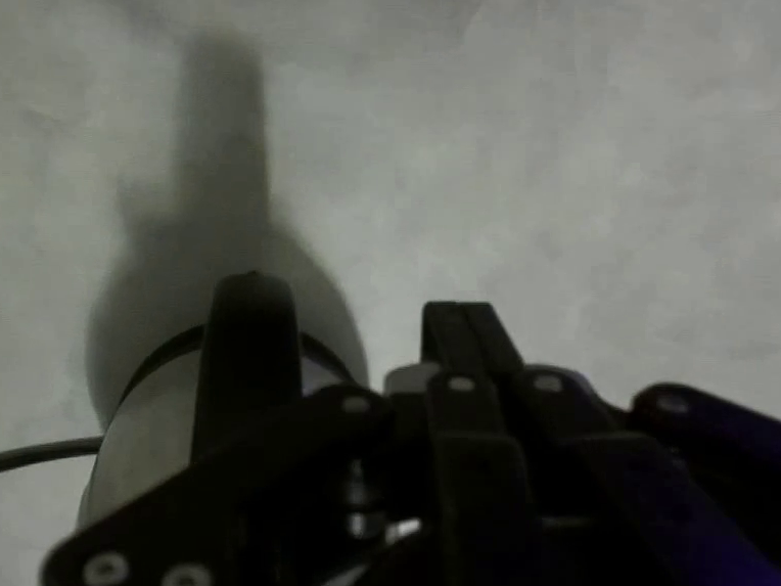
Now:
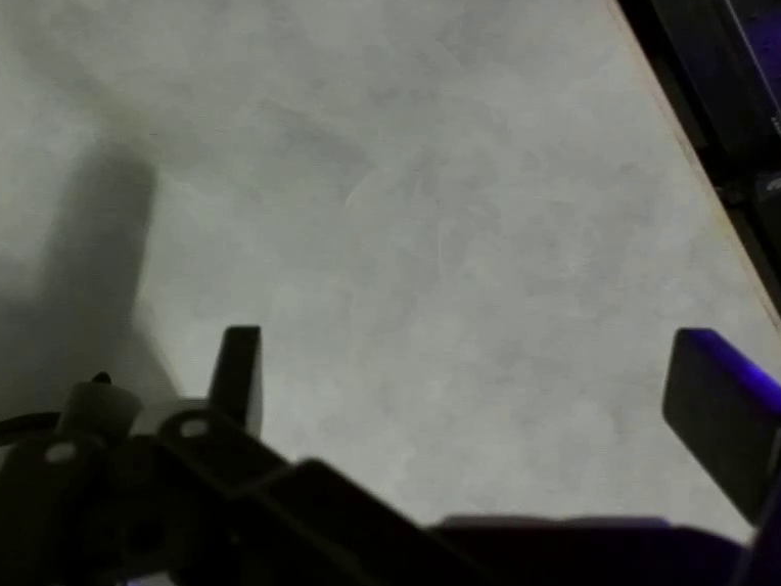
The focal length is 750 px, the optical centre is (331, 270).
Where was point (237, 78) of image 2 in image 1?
out of view
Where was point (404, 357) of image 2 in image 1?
[560, 197]
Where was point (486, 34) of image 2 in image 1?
out of view
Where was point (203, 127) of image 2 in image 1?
[295, 0]
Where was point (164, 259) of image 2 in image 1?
[287, 148]
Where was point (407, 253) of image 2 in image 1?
[541, 83]
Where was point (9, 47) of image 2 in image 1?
out of view
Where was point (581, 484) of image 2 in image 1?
out of view
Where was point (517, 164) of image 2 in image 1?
out of view
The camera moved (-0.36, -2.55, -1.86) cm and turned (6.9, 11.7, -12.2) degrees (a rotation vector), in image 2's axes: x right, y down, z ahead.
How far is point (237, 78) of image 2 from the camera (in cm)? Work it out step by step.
Match in image 1: out of view, so can't triangulate
Depth by eye ~ 44.5 cm
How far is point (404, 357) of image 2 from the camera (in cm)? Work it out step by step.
Match in image 1: (560, 197)
Lens distortion: small
With the camera's turn undone = (560, 197) rotated by (-6.9, -11.7, 12.2) degrees = (401, 320)
Shift in y = 320 - 357 = -37 px
Pixels from centre = 320 - 270 = 50 px
Depth = (focal length * move down - pixels from centre * move ahead) / shift = (750 * (-2.55) - 50 * (-1.86)) / (-37) = (-1912.5 - (-93)) / (-37) = -1819.5 / (-37) = 49.2 cm
